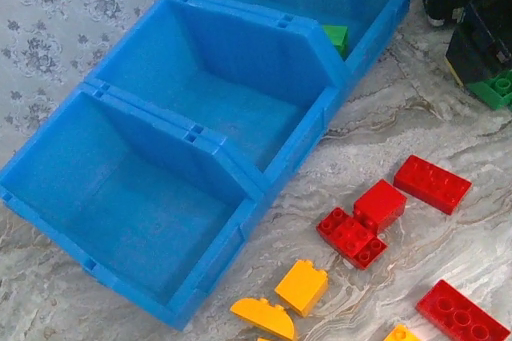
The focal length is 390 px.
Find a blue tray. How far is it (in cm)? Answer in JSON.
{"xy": [162, 173], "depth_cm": 48.9}
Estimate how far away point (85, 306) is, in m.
0.444
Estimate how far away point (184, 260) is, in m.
0.433
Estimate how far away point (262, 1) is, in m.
0.569
